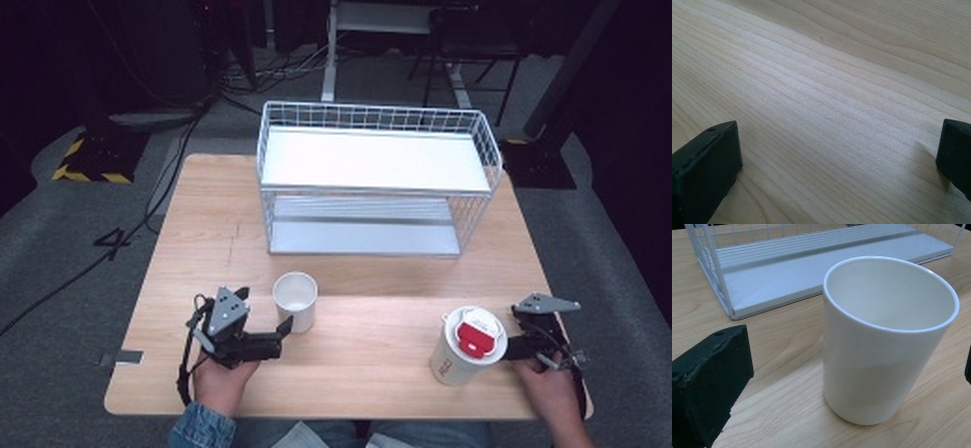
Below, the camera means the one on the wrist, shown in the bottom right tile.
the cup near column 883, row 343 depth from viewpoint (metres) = 0.101
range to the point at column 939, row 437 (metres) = 0.163
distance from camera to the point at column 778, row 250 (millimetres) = 341
